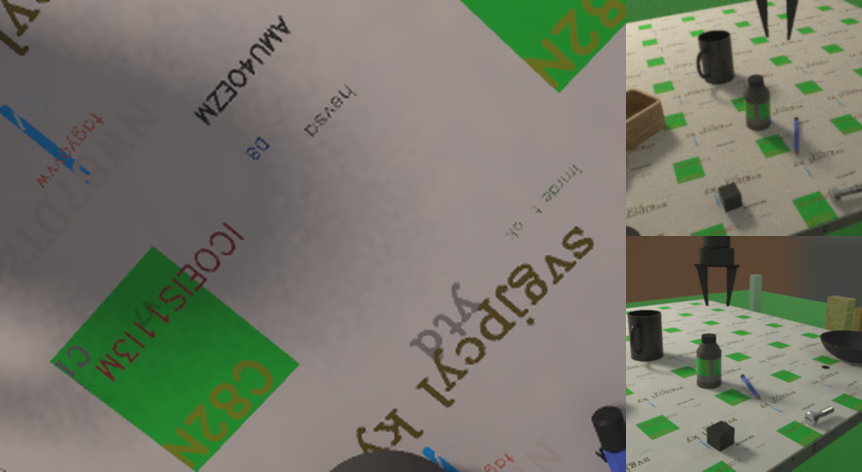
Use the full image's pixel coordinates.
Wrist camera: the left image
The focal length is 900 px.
<question>Which would the camera see as farther away: the point at (x=291, y=468) or the point at (x=577, y=70)?
Options: the point at (x=577, y=70) | the point at (x=291, y=468)</question>
<answer>the point at (x=291, y=468)</answer>
<question>Work out how far the point at (x=173, y=121) is from the camera's viewpoint.
Options: 0.257 meters | 0.126 meters</question>
<answer>0.257 meters</answer>
<question>What depth would a depth sensor at the camera report for the point at (x=155, y=448)?
Options: 0.291 meters | 0.066 meters | 0.139 meters</question>
<answer>0.291 meters</answer>
